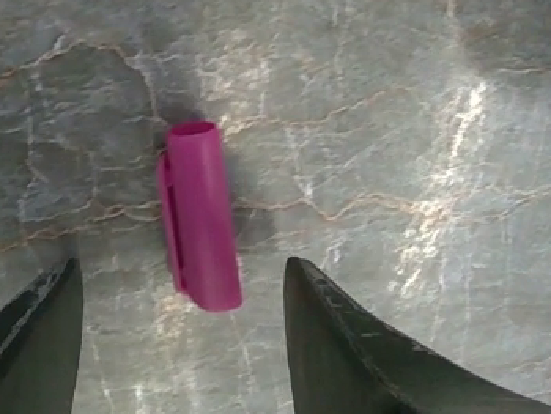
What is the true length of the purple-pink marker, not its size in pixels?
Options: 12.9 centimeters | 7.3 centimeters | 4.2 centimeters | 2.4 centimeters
4.2 centimeters
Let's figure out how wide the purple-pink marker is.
1.4 centimeters
